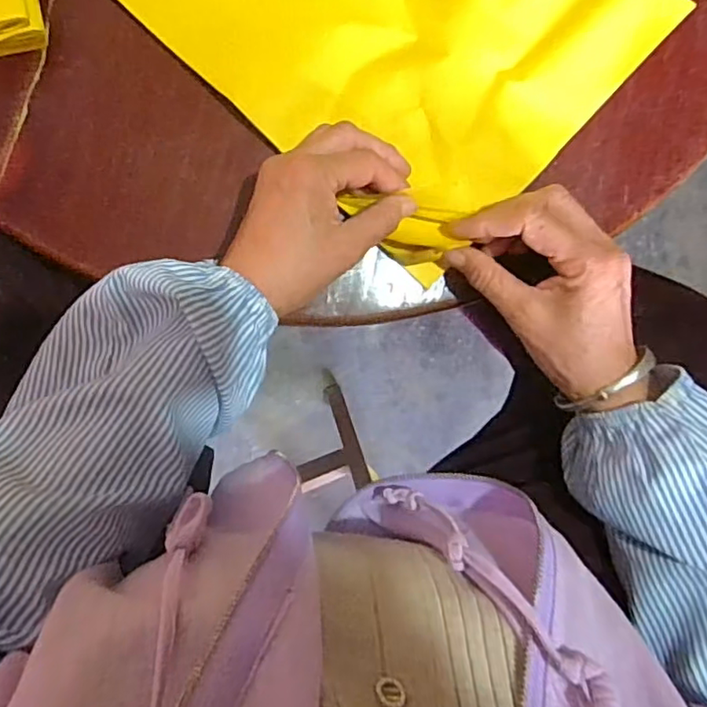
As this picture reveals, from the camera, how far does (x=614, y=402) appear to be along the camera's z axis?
0.365 metres

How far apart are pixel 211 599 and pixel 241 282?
152 mm

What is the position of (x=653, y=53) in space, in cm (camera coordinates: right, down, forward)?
(20.9, -21.4, 40.9)

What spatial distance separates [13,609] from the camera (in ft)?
0.810

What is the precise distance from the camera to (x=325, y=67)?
37.1 centimetres

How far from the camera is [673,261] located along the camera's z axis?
0.979m

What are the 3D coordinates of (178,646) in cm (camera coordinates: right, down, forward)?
(-6.0, 9.6, 21.2)

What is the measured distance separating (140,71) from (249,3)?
86 mm

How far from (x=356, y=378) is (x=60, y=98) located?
636 mm

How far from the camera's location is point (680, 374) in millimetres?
369

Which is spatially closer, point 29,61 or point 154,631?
point 154,631

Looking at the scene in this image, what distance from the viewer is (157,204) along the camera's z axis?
376 millimetres

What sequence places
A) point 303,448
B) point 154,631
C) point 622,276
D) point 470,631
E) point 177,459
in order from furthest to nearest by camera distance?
point 303,448, point 622,276, point 177,459, point 470,631, point 154,631

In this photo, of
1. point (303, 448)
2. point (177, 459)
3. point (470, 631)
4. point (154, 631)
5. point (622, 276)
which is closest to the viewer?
point (154, 631)

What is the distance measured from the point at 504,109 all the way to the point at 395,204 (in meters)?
0.111

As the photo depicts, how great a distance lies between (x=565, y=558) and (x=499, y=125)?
265 millimetres

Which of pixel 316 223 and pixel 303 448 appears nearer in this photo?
pixel 316 223

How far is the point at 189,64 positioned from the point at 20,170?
13.2 cm

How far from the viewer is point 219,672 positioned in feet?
0.678

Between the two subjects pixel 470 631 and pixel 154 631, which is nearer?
pixel 154 631

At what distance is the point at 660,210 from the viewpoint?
3.148 feet

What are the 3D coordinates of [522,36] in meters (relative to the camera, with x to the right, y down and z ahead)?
(0.113, -0.216, 0.383)

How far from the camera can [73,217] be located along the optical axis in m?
0.368
